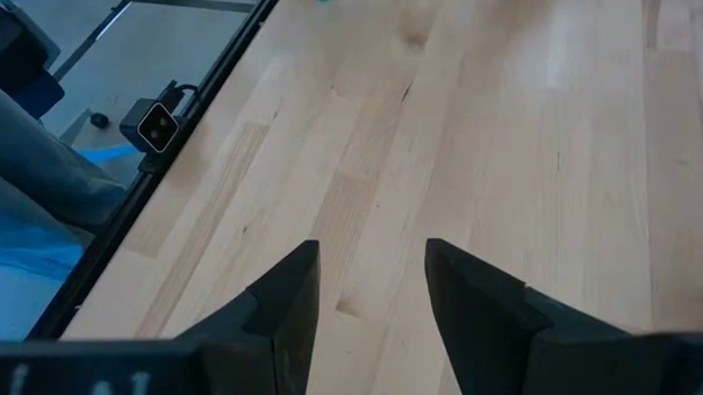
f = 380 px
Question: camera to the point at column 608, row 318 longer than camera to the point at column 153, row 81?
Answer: no

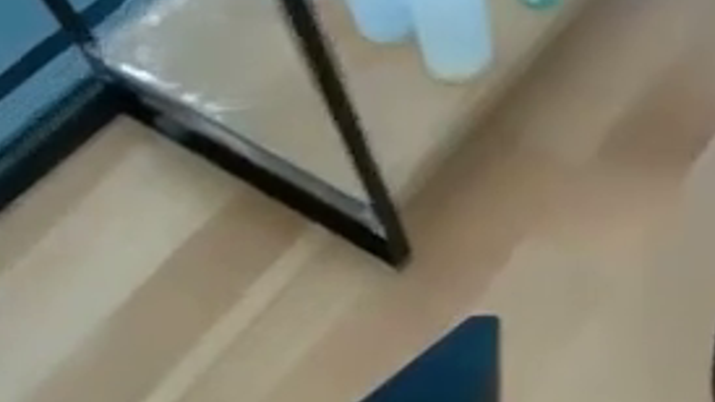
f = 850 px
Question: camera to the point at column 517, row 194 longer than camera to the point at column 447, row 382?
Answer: yes

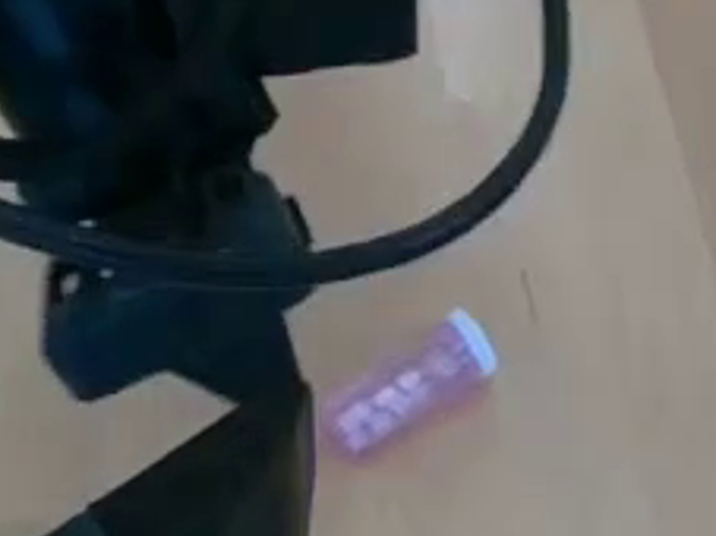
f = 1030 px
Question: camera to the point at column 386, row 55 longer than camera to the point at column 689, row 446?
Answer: no

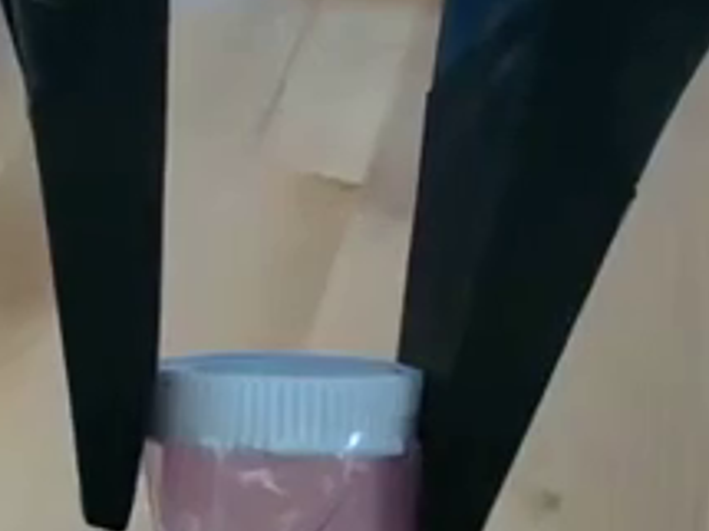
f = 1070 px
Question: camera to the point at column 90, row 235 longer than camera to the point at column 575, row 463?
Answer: no

